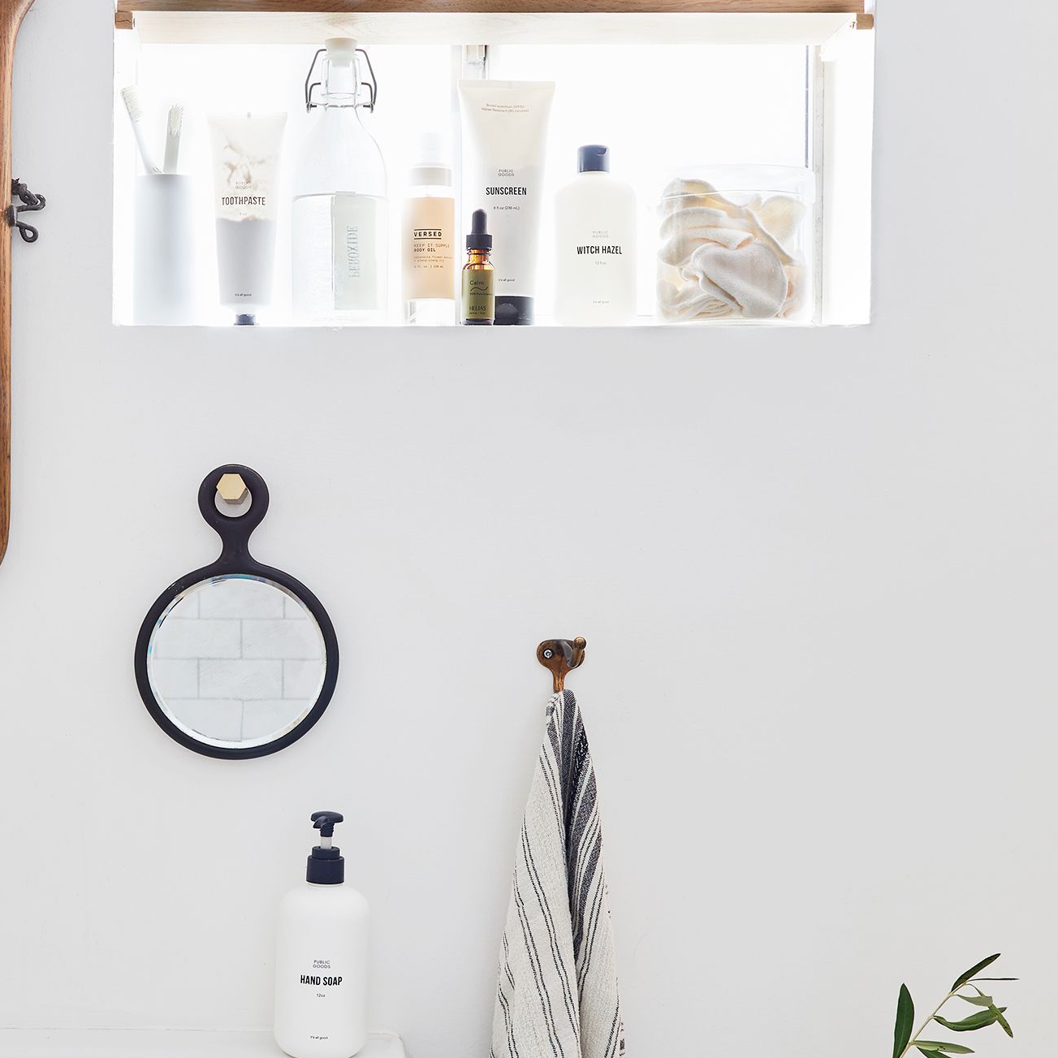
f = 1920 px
- Am I right that the sunscreen tube at column 508, row 180 is wider than 10 centimetres?
- nope
- In the real world, how long is the sunscreen tube at column 508, row 180?
- about 20 centimetres
- What's the distance from my viewpoint to the hand soap dispenser?
- about 150 centimetres
